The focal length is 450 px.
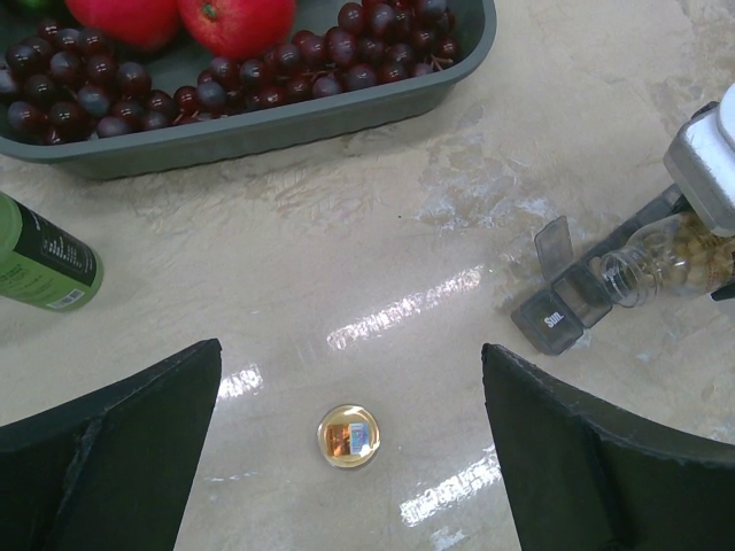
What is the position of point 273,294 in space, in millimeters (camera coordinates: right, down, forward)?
(-69, 10, 305)

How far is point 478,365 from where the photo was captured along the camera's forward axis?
0.30 metres

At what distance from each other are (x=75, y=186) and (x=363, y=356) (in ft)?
0.78

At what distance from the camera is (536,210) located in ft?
1.10

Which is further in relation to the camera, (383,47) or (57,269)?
(383,47)

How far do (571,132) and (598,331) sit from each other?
0.16m

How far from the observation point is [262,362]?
0.29 m

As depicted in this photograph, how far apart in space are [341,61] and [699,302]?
0.31 metres

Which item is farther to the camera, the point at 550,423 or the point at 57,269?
the point at 57,269

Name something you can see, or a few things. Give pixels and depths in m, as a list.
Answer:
- small round gold-tinted bottle cap (348, 437): 0.270 m
- green cylindrical bottle (40, 260): 0.239 m

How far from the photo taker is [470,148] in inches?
13.64

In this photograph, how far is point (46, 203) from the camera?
312 mm

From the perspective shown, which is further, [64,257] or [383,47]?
[383,47]

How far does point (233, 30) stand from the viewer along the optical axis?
29.5 centimetres

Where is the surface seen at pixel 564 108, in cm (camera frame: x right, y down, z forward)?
(15.5, -14.0, 36.3)

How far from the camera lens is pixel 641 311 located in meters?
0.32

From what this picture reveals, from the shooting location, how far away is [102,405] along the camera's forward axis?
0.09 metres

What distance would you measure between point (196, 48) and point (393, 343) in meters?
0.27
